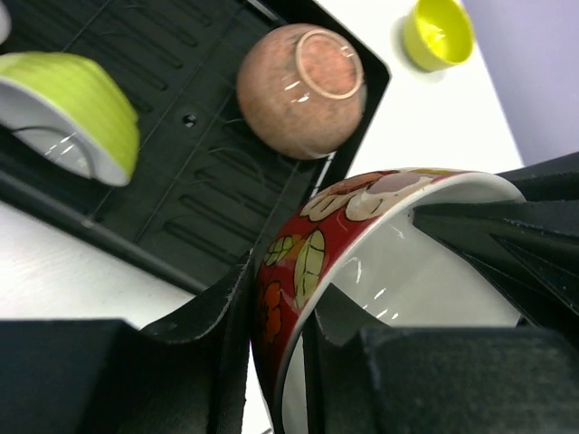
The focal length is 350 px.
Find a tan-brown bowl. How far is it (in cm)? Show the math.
Location: (301, 89)
Endpoints: (256, 42), (349, 135)
Size in pixels = sqrt((349 - 256)^2 + (135 - 42)^2) = 132 px
Real size ≈ 11.8 cm
Depth = focal length * real size / size in pixels = 350 * 11.8 / 132 = 31.3 cm
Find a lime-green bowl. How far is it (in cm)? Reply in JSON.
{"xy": [74, 113], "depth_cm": 20.2}
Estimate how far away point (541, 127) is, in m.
0.611
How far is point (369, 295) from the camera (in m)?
0.172
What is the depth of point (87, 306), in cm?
30.9
